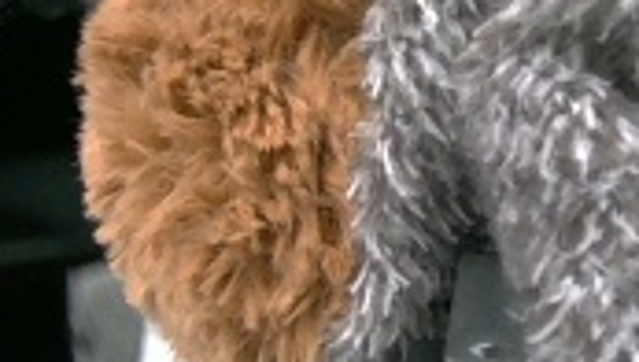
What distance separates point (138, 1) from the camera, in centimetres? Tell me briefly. I'd estimate 12.8 centimeters.
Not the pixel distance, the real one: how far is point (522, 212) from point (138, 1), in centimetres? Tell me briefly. Somewhere around 7.5 centimeters.
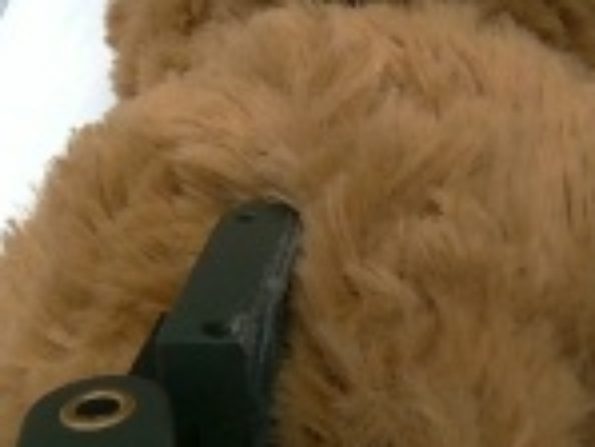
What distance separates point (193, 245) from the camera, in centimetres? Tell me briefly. I'd estimate 10.0 centimeters.
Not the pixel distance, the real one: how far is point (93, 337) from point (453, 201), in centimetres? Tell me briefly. Somewhere around 4.2 centimeters.
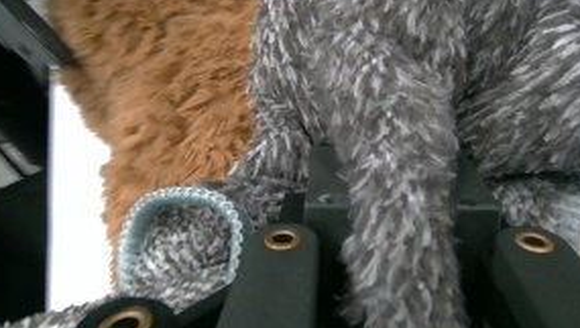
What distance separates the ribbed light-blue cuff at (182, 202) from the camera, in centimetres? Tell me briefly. I'd estimate 10.4 centimeters.
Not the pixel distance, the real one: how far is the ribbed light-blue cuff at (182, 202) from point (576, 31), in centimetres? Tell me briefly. Somewhere around 9.4 centimeters.
